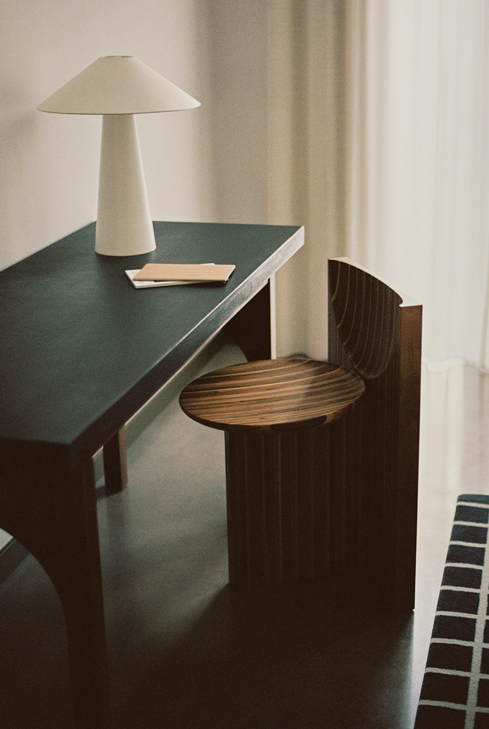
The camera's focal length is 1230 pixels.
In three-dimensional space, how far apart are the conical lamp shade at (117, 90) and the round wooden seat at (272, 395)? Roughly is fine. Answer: 76 cm
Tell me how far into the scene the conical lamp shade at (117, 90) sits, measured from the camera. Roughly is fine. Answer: 274 cm
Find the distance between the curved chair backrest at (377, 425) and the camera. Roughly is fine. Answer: 275 cm
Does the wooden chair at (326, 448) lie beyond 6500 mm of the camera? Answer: Nope
